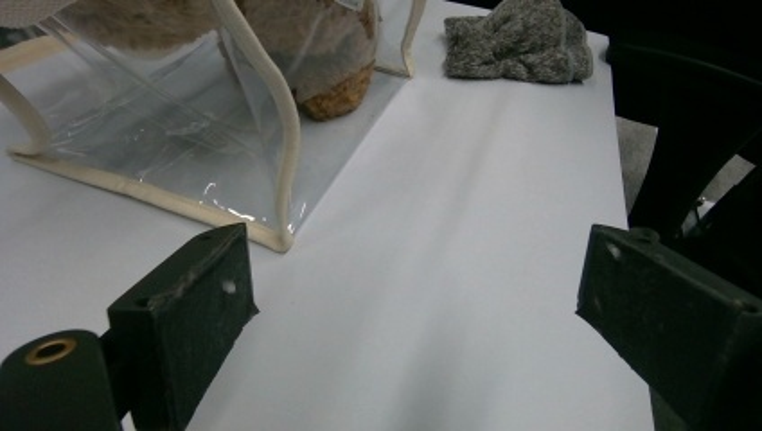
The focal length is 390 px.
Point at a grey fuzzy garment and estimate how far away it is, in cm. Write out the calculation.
Position in the image: (522, 43)
Endpoints: (448, 42), (584, 42)
Size in the image = 584 - 448 = 136 px
Physical size ≈ 15.0 cm
Distance = focal length · physical size / size in the image = 390 · 15.0 / 136 = 43.0 cm
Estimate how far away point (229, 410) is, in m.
0.168
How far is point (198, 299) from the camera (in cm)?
7.3
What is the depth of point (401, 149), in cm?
30.6
